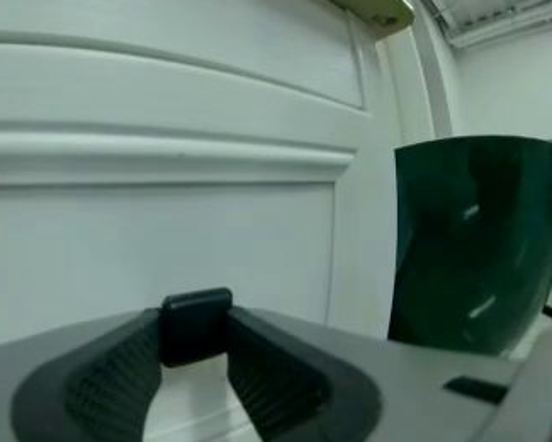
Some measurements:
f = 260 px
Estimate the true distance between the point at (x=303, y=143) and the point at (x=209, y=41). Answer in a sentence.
The estimated distance from the point at (x=209, y=41) to the point at (x=303, y=143) is 3.1 in.
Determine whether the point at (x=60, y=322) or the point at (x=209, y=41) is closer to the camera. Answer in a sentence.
Between the point at (x=60, y=322) and the point at (x=209, y=41), the one more in the foreground is the point at (x=60, y=322).
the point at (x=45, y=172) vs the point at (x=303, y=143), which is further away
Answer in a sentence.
Between the point at (x=45, y=172) and the point at (x=303, y=143), the one lying at greater depth is the point at (x=303, y=143).
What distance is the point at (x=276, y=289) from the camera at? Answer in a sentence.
The point at (x=276, y=289) appears at a camera distance of 6.0 in.
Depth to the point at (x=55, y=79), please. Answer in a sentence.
In this image, the depth of the point at (x=55, y=79) is roughly 2.8 in.
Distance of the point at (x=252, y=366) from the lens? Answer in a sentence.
The point at (x=252, y=366) appears at a camera distance of 3.9 in.
